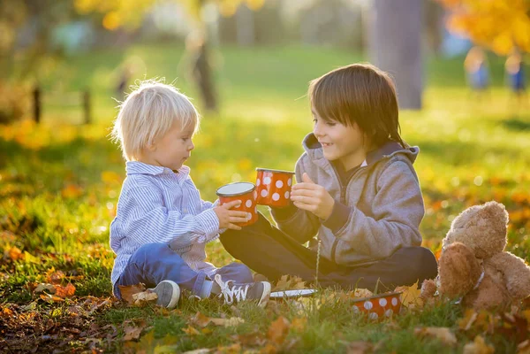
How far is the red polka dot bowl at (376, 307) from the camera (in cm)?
301.8
